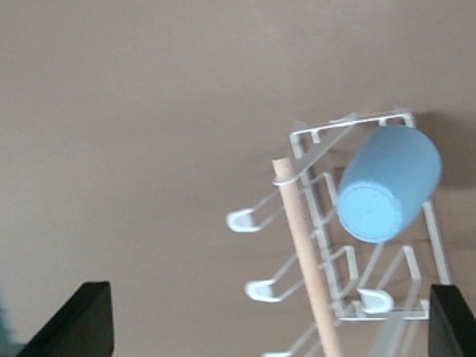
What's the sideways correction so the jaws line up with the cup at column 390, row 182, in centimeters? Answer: Should be 7.5 cm right.
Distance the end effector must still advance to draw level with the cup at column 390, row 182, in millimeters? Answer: Roughly 243 mm.
